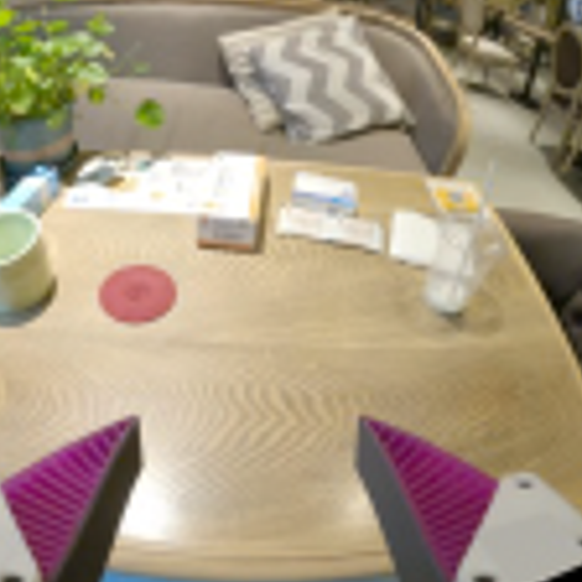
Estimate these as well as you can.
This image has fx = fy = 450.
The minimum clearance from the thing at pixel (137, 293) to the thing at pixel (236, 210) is 6.2 centimetres.
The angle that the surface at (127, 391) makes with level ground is 0°.
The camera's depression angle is 45°.
